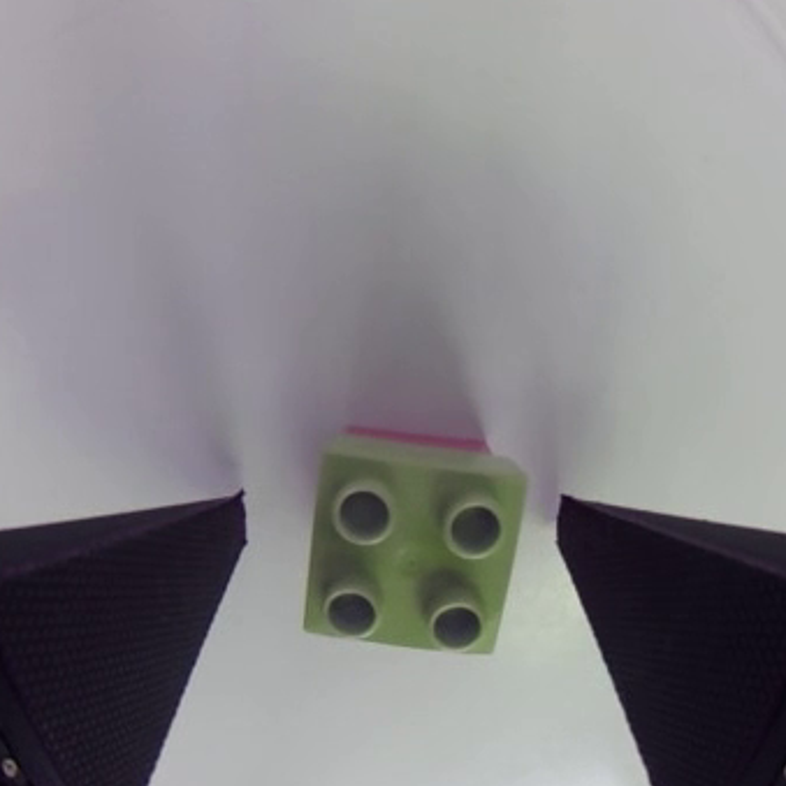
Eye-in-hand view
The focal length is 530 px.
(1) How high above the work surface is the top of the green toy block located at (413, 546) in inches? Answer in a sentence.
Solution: The top of the green toy block located at (413, 546) is 1.7 inches above the work surface.
